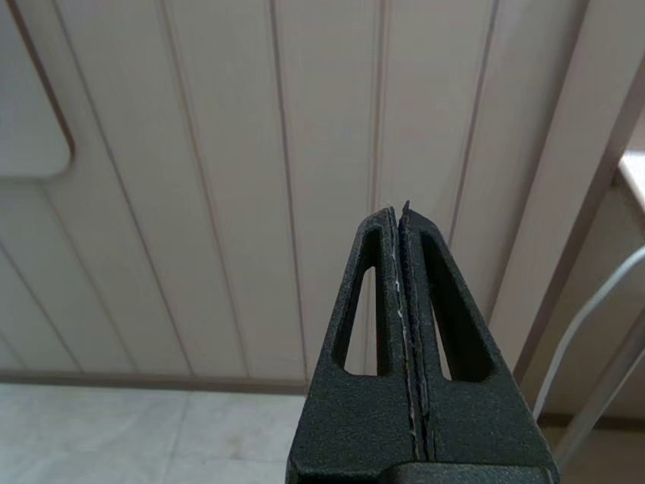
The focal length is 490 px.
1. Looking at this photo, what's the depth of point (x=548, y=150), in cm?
54.0
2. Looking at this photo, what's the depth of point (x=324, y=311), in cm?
83.2
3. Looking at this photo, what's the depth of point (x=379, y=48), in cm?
52.0
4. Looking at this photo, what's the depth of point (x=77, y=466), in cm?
89.8
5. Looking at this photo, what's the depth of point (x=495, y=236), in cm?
67.7
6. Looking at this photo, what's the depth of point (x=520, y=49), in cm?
50.7
